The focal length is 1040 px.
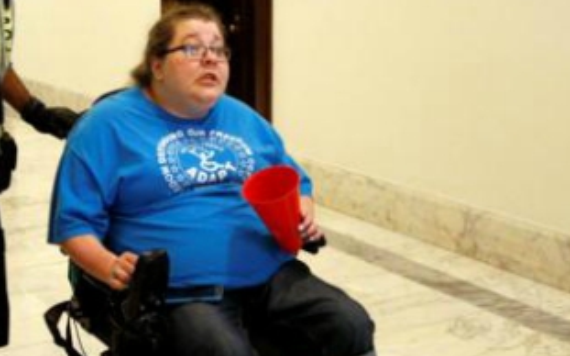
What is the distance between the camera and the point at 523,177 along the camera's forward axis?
3.94m

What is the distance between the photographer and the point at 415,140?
4.43 meters

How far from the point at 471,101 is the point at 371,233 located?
0.77 metres

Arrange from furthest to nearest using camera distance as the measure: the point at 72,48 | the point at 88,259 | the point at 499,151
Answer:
the point at 72,48 > the point at 499,151 > the point at 88,259

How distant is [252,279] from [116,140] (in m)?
0.40

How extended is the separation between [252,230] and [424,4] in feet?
7.80

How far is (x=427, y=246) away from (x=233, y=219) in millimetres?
2345

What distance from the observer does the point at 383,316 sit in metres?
3.57

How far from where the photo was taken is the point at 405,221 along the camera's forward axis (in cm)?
451

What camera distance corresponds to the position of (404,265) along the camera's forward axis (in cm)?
412

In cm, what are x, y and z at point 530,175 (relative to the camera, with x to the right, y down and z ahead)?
(88, -1, 390)

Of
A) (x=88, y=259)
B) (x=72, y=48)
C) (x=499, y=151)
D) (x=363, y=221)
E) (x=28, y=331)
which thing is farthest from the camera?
(x=72, y=48)

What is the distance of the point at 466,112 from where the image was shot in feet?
13.6

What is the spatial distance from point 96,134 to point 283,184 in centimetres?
40

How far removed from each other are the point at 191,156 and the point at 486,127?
6.99 feet

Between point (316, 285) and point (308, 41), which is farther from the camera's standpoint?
point (308, 41)

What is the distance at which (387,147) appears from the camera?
459 centimetres

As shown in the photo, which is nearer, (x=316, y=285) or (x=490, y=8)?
(x=316, y=285)

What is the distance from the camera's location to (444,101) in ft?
13.9

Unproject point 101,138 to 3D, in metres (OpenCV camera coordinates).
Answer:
(-0.38, -0.08, 2.12)

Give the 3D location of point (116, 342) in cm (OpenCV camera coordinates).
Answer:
(-32, 32, 197)

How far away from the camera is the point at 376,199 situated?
15.3 feet
